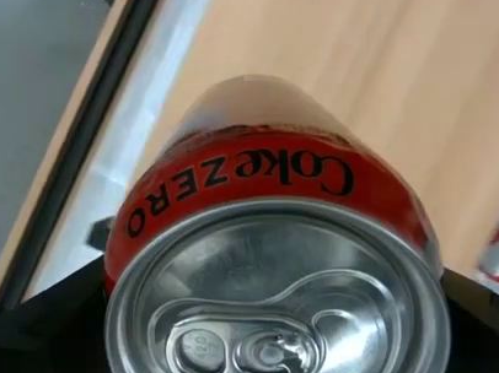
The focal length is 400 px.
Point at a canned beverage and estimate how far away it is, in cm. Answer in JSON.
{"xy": [279, 309], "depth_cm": 6.8}
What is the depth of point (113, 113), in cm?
37.6
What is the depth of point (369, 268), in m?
0.065
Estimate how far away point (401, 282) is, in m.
0.065
